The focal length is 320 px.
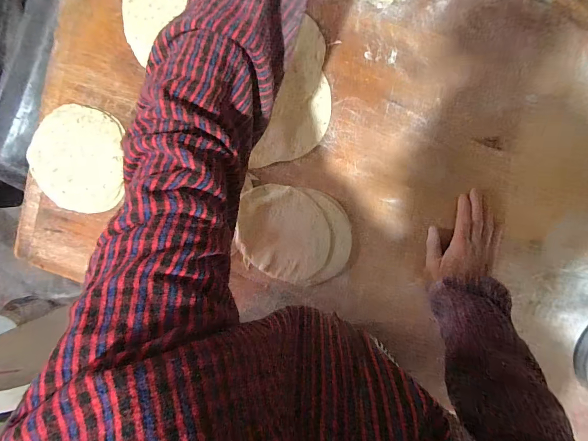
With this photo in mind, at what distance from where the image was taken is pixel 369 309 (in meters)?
0.516

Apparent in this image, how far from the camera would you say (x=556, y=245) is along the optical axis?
1.583 ft

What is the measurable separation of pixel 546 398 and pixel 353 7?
545 mm

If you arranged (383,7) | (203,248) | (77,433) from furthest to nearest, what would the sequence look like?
(383,7)
(203,248)
(77,433)

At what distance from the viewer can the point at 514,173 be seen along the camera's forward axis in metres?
0.476

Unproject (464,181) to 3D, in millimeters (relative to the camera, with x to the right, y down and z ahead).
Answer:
(256, -58, 481)

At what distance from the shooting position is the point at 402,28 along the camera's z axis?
46.1 cm

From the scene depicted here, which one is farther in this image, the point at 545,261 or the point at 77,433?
the point at 545,261

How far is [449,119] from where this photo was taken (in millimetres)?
475

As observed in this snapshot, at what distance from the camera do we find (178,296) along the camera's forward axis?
0.608 feet

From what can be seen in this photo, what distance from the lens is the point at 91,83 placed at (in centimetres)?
51.9

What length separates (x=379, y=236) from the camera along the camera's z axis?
0.504 m

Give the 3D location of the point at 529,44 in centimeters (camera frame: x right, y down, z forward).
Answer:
(33.3, -24.9, 45.2)

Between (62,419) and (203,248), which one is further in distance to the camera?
(203,248)

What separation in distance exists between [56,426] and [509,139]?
575 mm

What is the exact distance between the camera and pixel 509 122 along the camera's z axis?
470 millimetres

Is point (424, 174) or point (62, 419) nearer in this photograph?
point (62, 419)

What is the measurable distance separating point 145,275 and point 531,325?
0.569 meters

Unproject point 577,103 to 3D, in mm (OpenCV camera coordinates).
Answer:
(406, -168, 458)

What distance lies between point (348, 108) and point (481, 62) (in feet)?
0.658

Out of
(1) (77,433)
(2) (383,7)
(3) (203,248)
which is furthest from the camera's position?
(2) (383,7)

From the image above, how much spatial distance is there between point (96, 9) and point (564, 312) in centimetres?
86.6

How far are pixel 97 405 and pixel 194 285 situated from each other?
7.4 cm
